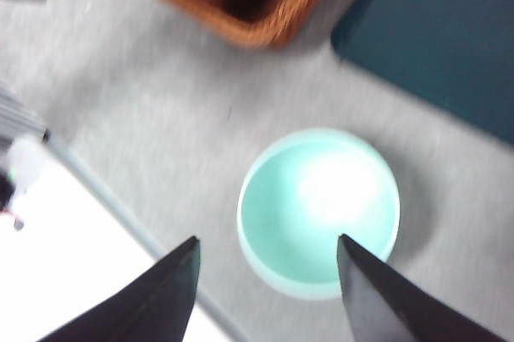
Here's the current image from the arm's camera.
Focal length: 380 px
Query: Depth reading at the teal bowl at (317, 208)? (Unit: inches) Digits only.
Result: 13.1
Query: Depth reading at the basket at (276, 17)? (Unit: inches) Digits only.
Result: 13.1
Query: My hand camera: how far up or down to the basket at (276, 17) from my aim? (Unit: inches) Digits only. Count down as positive.
Result: -2.5
Query: is the teal bowl at (317, 208) left of the jaws
Yes or no?
Result: No.
Query: The basket at (276, 17), left or right of the fingertips, and how much? (Unit: inches) Digits only. Count right as positive.
Result: 0.3
